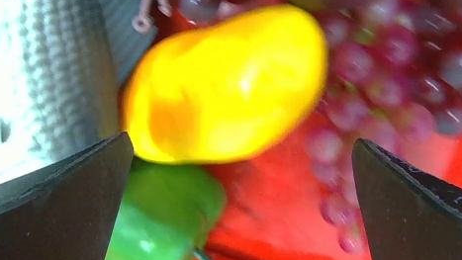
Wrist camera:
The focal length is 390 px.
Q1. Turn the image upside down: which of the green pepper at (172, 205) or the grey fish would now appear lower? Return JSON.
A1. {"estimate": "the grey fish"}

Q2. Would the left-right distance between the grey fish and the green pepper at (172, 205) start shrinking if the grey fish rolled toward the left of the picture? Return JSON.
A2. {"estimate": "no"}

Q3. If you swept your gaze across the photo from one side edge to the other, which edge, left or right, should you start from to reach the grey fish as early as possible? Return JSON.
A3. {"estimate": "left"}

